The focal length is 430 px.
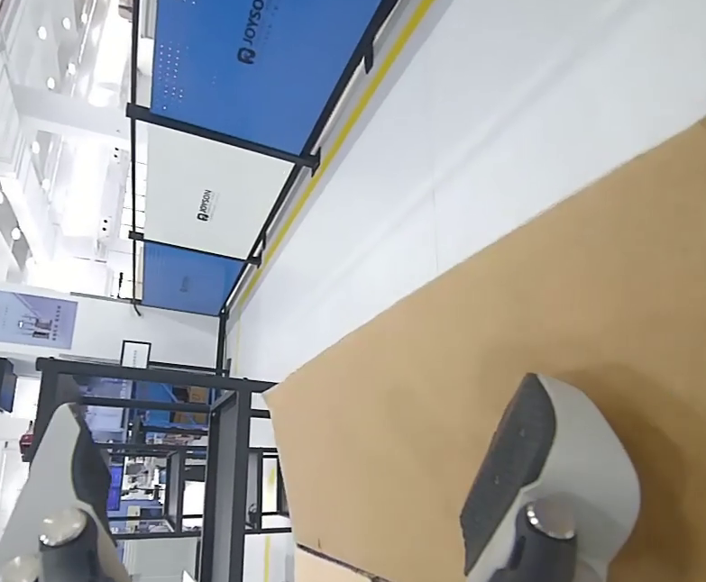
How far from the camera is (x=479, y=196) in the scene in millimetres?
1517

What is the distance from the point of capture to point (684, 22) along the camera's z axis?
100.5 cm

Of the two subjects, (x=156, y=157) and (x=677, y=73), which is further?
(x=156, y=157)

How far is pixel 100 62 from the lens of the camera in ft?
19.065

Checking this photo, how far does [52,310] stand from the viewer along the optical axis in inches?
134.46

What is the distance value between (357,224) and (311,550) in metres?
2.088

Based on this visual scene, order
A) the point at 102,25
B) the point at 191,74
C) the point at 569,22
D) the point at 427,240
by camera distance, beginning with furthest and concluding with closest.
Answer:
the point at 102,25
the point at 191,74
the point at 427,240
the point at 569,22

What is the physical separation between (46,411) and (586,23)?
1.552m

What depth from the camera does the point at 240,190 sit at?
3158 millimetres

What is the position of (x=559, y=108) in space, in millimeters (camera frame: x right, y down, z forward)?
(559, -490, 1289)

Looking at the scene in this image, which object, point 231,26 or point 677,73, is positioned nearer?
point 677,73

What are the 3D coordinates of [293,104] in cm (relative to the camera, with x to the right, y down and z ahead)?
(-35.0, -103.3, 258.0)

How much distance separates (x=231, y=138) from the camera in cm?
275.8

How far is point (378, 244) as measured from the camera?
2060mm

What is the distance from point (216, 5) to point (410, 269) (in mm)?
1496

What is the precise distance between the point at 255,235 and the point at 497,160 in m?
2.510

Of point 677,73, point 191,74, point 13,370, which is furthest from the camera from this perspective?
point 13,370

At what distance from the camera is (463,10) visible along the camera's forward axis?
5.865 feet

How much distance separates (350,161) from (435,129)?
0.769 meters

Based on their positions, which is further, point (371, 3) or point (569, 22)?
point (371, 3)

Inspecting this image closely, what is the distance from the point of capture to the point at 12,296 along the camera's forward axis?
3312 mm

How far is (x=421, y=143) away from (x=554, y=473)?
6.362 feet

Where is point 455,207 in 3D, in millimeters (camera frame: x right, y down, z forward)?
(351, -277, 1613)
